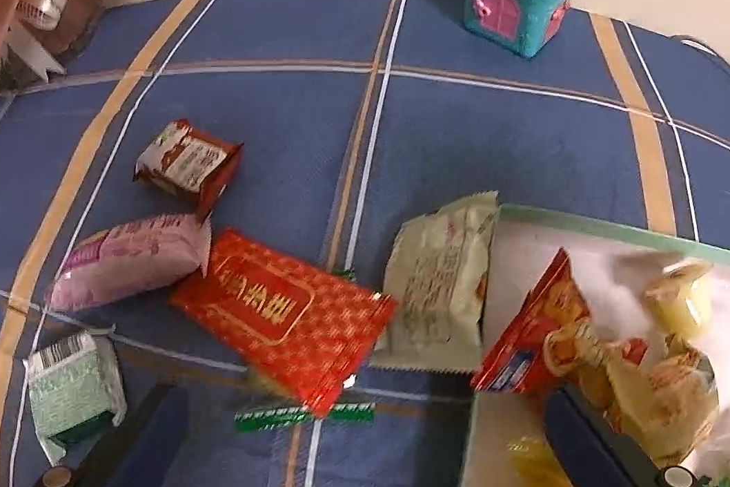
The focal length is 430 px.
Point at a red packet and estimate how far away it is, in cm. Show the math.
Position in the image: (290, 318)
Edge pixels: (244, 361), (310, 264)
Size in the image = √((310 - 244)² + (361 - 264)²) = 117 px
Physical size ≈ 5.7 cm
Depth = focal length · physical size / size in the image = 430 · 5.7 / 117 = 20.9 cm
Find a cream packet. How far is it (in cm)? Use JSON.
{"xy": [439, 290], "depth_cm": 19.0}
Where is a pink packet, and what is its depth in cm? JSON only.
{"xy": [128, 262], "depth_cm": 19.9}
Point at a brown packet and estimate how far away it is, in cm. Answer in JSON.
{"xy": [187, 159], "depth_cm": 24.7}
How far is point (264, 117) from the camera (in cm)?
28.5
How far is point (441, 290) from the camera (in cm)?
18.9
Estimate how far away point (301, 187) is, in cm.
25.9
